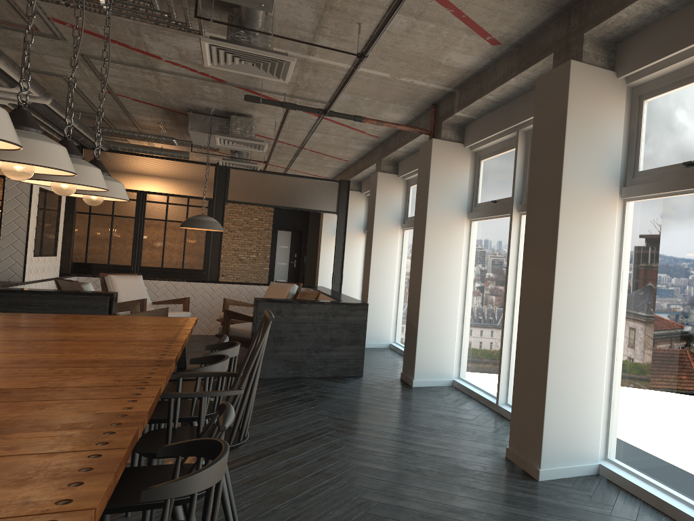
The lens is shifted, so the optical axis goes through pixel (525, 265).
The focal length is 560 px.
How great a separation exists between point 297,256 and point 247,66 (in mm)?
13315

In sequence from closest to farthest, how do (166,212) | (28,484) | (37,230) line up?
1. (28,484)
2. (37,230)
3. (166,212)

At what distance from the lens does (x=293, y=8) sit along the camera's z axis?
162 inches

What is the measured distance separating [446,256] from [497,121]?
1586 mm

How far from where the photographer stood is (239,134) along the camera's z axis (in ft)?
23.9

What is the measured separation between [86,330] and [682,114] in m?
3.69

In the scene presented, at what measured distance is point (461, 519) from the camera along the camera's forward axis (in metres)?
2.92

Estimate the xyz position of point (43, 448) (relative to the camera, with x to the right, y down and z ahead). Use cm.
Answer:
(-115, 44, 135)

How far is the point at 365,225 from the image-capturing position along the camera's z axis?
444 inches

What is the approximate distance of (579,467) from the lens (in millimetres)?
3676

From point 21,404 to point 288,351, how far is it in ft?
14.6

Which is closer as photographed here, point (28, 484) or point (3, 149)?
point (28, 484)

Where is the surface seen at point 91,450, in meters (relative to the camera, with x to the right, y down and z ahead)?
(-1.05, 0.44, 1.36)

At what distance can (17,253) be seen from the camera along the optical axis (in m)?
5.86

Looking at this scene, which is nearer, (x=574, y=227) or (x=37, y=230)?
(x=574, y=227)

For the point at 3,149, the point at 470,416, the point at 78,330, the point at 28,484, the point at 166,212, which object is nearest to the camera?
the point at 28,484

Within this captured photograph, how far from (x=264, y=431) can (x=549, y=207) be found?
8.68ft

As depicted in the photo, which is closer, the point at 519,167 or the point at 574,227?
the point at 574,227

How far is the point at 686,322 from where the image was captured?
3.27m

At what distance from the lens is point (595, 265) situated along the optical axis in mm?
3710

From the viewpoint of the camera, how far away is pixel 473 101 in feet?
17.6

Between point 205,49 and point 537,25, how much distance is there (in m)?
2.37

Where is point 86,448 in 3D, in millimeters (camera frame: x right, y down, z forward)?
(-1065, 443, 1369)
